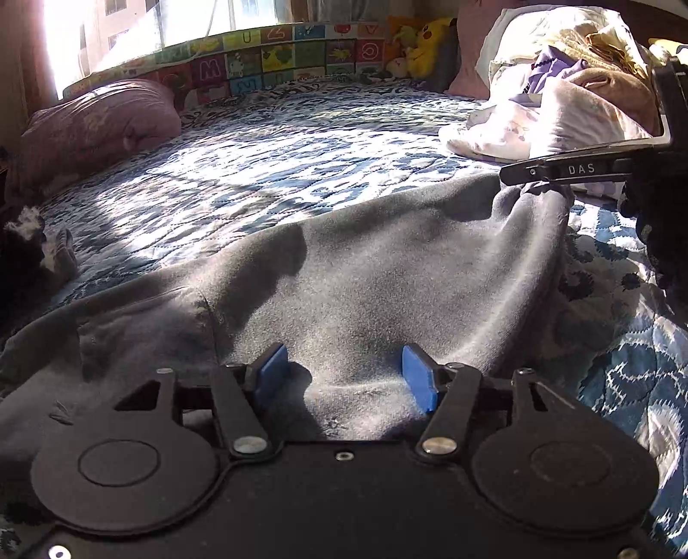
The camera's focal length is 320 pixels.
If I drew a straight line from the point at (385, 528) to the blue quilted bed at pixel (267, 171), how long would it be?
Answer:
451 millimeters
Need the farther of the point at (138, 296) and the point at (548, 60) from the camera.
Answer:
the point at (548, 60)
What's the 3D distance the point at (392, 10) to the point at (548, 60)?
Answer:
1344 millimeters
